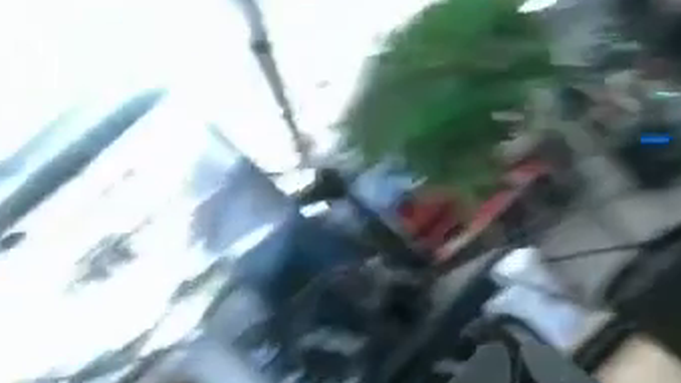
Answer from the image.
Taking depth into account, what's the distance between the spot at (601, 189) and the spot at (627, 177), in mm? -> 183 millimetres
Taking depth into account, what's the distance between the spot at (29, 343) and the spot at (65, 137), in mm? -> 1247 millimetres
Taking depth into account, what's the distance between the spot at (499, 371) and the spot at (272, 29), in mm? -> 3250 millimetres
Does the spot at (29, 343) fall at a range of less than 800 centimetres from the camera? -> Yes
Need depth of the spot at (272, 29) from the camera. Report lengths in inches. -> 127.0 inches
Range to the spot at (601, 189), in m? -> 4.110 metres
